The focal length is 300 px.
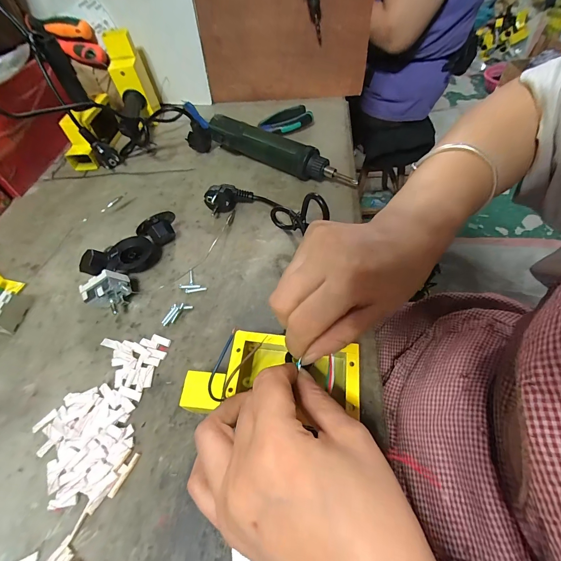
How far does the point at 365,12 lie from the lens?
0.465 metres

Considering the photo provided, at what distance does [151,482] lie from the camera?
0.225 meters

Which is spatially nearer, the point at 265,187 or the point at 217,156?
the point at 265,187

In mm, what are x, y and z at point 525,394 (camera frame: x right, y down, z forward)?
(161, 75, 198)

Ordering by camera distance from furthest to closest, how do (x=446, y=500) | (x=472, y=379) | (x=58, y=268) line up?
(x=58, y=268), (x=472, y=379), (x=446, y=500)

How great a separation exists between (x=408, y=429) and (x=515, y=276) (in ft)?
4.746

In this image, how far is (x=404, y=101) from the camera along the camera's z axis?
37.63 inches

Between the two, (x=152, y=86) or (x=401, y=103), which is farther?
(x=401, y=103)

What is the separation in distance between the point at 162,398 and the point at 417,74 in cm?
110.5

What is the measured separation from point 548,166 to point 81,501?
1.499 feet

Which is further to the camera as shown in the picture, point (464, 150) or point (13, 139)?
point (13, 139)

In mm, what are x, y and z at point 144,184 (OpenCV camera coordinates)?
(-202, -143, 447)

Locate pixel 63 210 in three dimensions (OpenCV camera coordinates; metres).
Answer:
(-0.308, -0.100, 0.426)

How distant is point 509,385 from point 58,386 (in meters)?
0.403

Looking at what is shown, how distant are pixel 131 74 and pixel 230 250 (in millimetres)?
368

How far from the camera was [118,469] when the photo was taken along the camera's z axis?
22.8 centimetres

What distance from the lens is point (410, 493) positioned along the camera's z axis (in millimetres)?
311

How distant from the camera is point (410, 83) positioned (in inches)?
36.26

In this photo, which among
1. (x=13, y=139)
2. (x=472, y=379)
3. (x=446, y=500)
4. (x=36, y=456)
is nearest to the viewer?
(x=36, y=456)

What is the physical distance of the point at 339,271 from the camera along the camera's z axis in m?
0.167

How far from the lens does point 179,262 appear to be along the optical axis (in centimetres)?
35.0

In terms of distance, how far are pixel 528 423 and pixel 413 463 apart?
16.4 centimetres

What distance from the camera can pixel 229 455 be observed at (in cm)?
15.3
